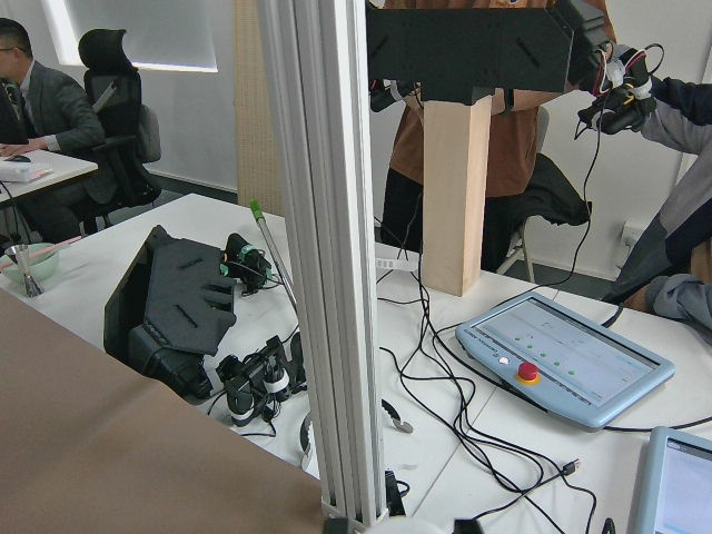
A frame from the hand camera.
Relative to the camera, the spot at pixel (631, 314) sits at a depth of 101 centimeters.
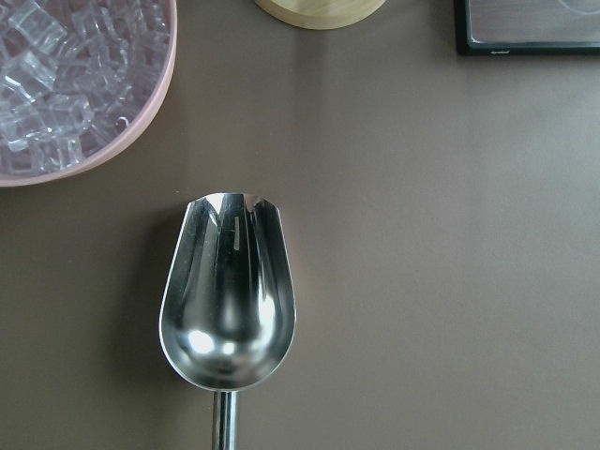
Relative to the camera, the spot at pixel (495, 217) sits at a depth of 38 centimeters.
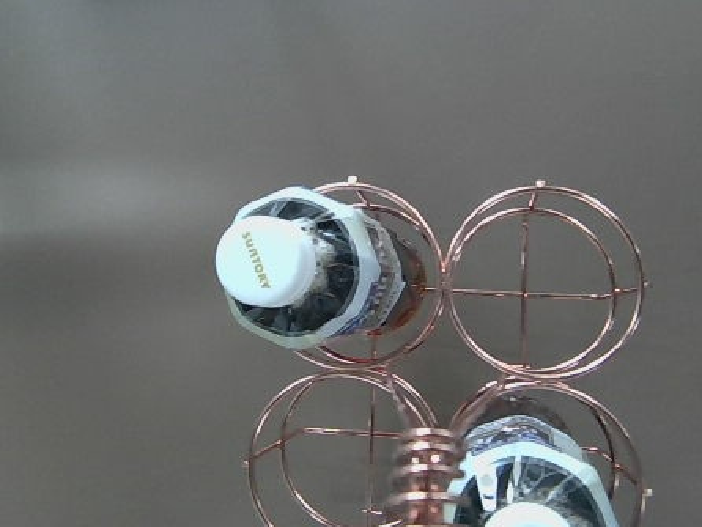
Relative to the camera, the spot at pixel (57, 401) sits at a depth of 50 centimeters.
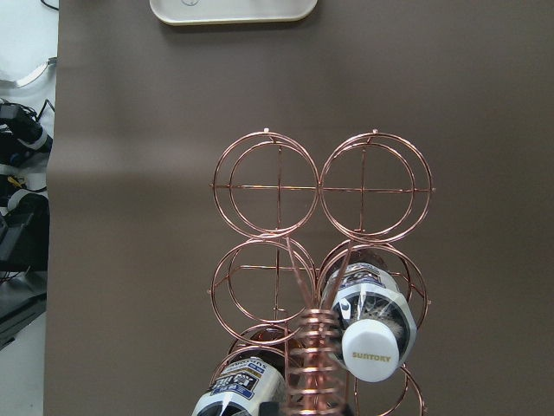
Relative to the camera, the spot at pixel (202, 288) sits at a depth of 54 centimeters.
